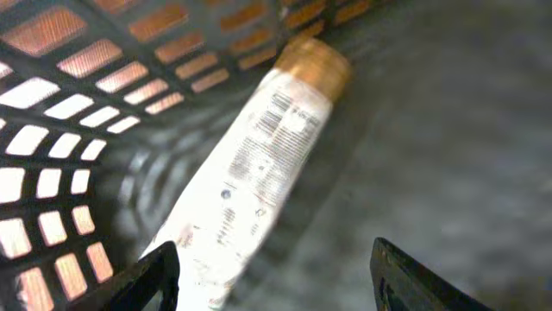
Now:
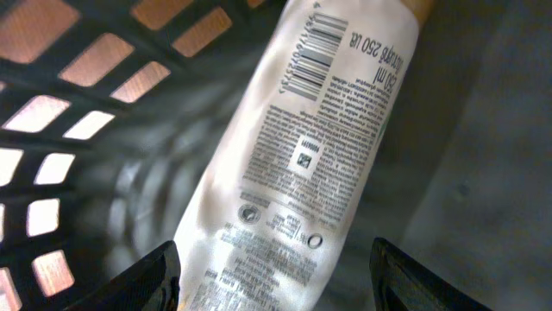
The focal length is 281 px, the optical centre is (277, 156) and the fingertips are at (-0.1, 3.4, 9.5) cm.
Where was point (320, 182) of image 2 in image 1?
[267, 181]
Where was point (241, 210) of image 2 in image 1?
[221, 191]
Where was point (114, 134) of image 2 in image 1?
[135, 131]
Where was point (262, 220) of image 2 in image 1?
[233, 198]
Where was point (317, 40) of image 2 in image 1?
[276, 105]
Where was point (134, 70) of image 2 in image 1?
[164, 96]
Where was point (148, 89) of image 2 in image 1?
[167, 107]
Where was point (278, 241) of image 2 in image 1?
[239, 211]
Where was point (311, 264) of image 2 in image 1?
[256, 226]
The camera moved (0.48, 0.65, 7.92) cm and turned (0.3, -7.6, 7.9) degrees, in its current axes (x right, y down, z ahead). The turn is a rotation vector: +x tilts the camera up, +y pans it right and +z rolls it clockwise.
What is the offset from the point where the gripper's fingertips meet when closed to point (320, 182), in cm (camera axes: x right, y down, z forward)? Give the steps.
Same point in image 1: (267, 181)
Lens distortion: small, but the point shifts too little to triangulate reliably
Depth by eye ≈ 9.7 cm
Right of the camera = (x - centre x) · depth / focal length = (320 - 277) · 9.7 / 281 = 1.5 cm
Down from the camera = (y - centre y) · depth / focal length = (182 - 156) · 9.7 / 281 = 0.9 cm
From the fingertips = (right, down, depth) - fingertips = (1.5, 0.9, 9.7) - (-0.1, 3.4, 9.5) = (1.6, -2.5, 0.2) cm
Between the fingers? no
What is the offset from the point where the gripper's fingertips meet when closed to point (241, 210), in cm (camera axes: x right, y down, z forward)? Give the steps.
Same point in image 1: (221, 191)
Lens distortion: small
Without the rotation = (221, 191) rotated by (-0.3, 7.6, -7.9) degrees = (264, 197)
Shift in x = 264 - 241 = 23 px
Pixels from centre = 264 - 277 = -13 px
Depth = (focal length · move right - pixels from centre · move ahead) / shift = (281 · 0.48 - (-13) · 7.92) / 23 = (134.88 - (-102.96)) / 23 = 237.84 / 23 = 10.3 cm
Right of the camera = (x - centre x) · depth / focal length = (241 - 277) · 10.3 / 281 = -1.3 cm
Down from the camera = (y - centre y) · depth / focal length = (210 - 156) · 10.3 / 281 = 2.0 cm
From the fingertips = (right, down, depth) - fingertips = (-1.3, 2.0, 10.3) - (-0.1, 3.4, 9.5) = (-1.2, -1.4, 0.8) cm
Between the fingers? maybe
